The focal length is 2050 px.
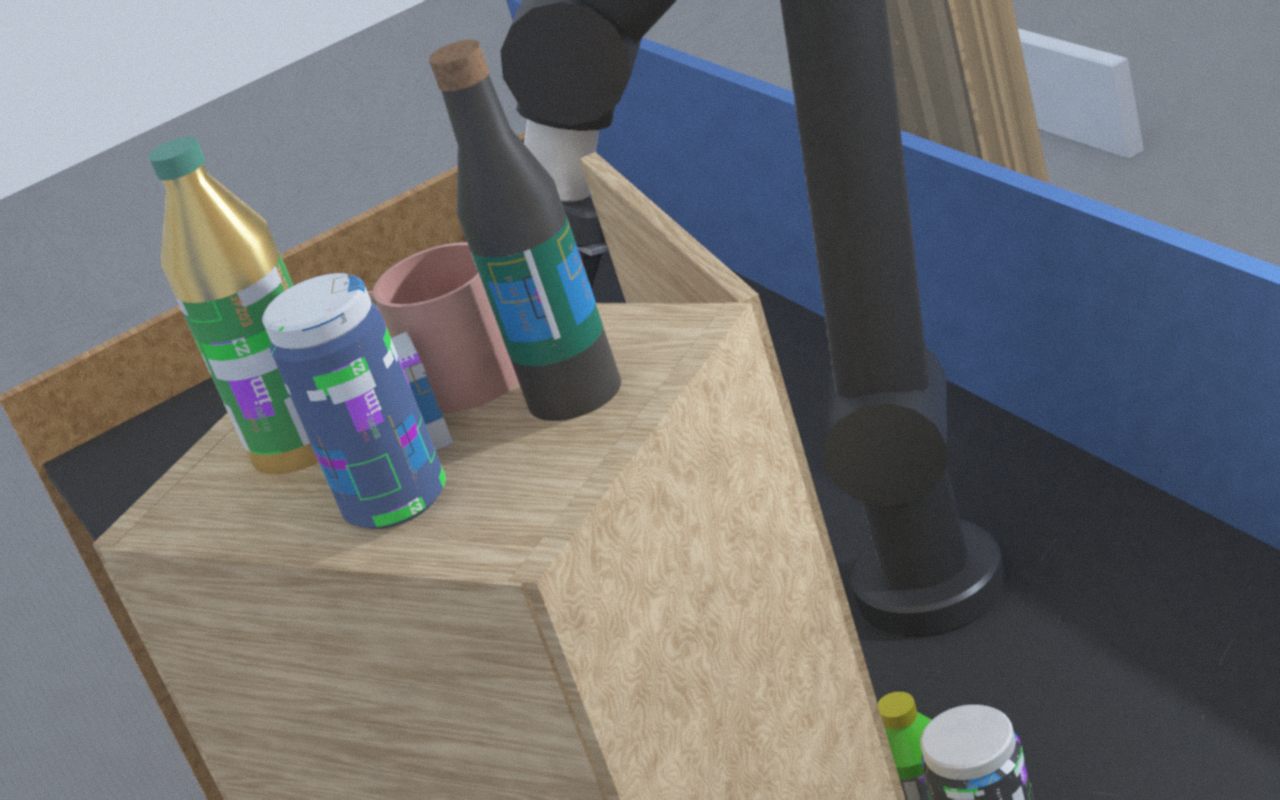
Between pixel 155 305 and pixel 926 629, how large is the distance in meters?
3.201

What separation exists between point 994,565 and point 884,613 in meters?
0.112

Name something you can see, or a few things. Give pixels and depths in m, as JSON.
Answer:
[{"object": "jar", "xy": [974, 756], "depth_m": 1.532}, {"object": "bottle", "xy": [230, 302], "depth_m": 1.218}]

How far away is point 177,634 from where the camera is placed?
1281 millimetres

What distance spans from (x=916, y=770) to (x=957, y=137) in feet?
5.324

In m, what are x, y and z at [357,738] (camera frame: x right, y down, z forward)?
(-0.173, 0.207, 1.256)

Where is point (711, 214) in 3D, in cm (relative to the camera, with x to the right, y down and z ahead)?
(9.1, -23.6, 260.9)

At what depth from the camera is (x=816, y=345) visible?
2.415 m

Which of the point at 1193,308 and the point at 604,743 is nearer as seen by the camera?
the point at 604,743

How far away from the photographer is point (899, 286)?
1.755m

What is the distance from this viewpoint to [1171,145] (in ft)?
13.143

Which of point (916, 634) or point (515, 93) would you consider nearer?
point (515, 93)

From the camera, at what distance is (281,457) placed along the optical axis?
1.273 meters

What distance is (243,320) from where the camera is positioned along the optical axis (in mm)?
1225

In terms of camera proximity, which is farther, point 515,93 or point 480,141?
point 515,93

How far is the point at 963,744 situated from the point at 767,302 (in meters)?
1.066

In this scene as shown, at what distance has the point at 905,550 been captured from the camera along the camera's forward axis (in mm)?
1890

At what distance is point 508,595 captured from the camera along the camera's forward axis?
1.110m
